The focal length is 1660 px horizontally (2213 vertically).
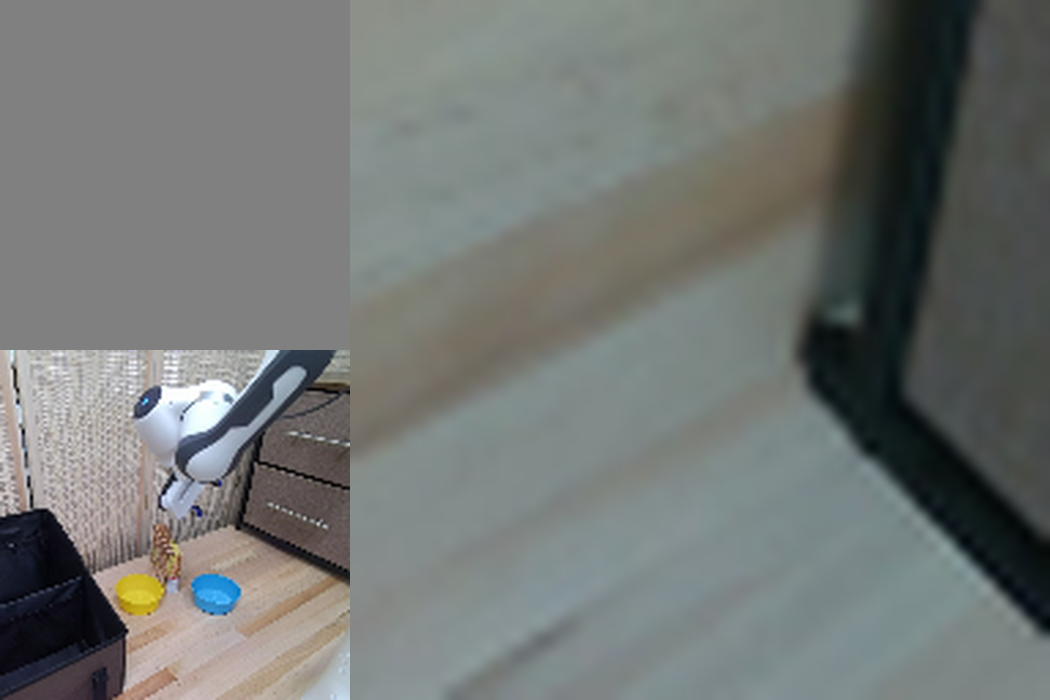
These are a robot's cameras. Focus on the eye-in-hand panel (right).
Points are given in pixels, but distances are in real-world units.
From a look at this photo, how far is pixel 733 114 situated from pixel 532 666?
0.149 m

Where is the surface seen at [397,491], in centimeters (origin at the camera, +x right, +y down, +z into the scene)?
(-8.5, 3.0, 46.5)

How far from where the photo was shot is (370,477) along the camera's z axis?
455 mm

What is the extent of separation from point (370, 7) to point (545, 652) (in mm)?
197

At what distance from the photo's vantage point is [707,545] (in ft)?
1.912

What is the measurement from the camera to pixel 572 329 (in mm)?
492

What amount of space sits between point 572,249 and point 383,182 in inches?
2.88

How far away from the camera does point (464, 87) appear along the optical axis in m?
0.428

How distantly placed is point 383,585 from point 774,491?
0.173m

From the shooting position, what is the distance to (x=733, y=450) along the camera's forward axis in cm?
57.4

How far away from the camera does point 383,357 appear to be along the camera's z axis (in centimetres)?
44.3

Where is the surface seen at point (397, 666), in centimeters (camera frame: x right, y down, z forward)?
(-8.9, 7.0, 49.1)

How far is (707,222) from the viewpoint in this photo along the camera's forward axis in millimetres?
518

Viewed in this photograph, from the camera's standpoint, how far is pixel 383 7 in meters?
0.402

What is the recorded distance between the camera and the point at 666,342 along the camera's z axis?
1.727 feet

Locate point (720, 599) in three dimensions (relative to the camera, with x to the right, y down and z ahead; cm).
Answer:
(0.7, 6.8, 60.2)
